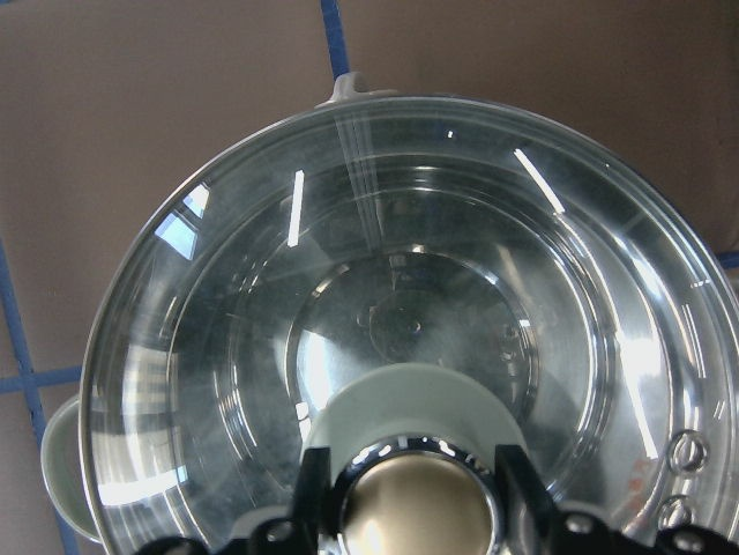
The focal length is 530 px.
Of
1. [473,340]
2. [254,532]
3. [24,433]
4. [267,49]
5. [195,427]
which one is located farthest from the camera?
[24,433]

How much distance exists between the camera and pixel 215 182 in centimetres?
19.4

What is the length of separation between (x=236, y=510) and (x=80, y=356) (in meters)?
0.170

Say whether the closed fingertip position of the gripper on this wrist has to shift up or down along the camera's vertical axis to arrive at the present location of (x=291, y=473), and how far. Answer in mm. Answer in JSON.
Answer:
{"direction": "down", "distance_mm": 42}

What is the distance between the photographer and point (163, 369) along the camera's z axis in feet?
0.717

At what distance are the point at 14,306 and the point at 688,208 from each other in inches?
16.50

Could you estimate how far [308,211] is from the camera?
9.38 inches

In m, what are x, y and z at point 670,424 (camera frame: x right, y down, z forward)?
(0.111, 0.057, 0.201)

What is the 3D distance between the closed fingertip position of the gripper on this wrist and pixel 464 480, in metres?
0.031

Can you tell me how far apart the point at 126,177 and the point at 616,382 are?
0.984 feet

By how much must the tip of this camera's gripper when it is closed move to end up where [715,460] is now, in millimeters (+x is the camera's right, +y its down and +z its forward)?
(108, 5, 26)

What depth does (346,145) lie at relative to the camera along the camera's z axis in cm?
20.2

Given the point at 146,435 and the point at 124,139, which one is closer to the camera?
the point at 146,435

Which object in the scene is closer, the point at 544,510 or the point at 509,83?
the point at 544,510

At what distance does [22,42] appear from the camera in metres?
0.323

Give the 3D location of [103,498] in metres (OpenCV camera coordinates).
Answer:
(-0.102, 0.084, 0.199)

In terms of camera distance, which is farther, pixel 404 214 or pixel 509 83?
pixel 509 83

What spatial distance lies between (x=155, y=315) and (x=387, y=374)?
10.2 centimetres

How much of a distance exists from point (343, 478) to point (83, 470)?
11.9 centimetres

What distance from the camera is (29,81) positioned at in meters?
0.326

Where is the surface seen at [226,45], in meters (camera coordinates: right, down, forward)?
(-0.088, -0.135, 0.315)

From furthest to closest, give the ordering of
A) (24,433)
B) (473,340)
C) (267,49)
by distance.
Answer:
(24,433)
(267,49)
(473,340)

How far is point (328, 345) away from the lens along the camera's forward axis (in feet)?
0.960

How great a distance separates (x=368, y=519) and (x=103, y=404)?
4.77 inches

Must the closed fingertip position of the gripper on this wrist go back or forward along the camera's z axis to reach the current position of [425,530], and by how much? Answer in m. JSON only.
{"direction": "back", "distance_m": 0.029}

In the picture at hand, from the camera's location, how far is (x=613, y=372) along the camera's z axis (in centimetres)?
25.9

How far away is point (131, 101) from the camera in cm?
32.2
